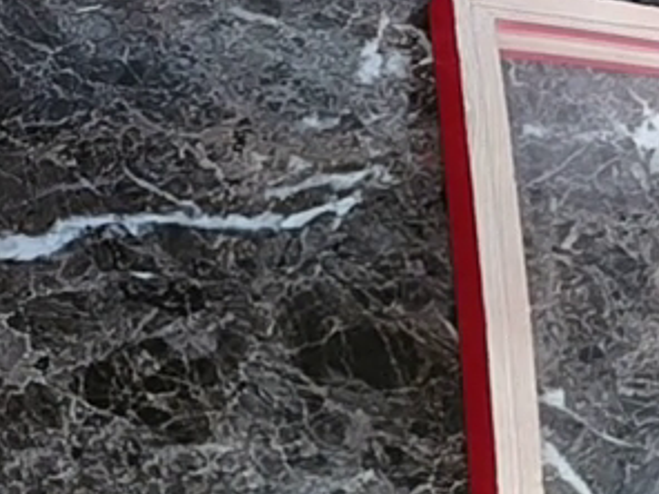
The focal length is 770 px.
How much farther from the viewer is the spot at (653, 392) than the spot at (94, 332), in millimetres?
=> 44 millimeters
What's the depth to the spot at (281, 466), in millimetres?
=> 217 millimeters
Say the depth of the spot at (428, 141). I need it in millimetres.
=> 250 millimeters
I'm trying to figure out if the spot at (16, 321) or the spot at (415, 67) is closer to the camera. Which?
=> the spot at (16, 321)
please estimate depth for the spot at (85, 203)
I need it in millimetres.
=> 217 millimeters
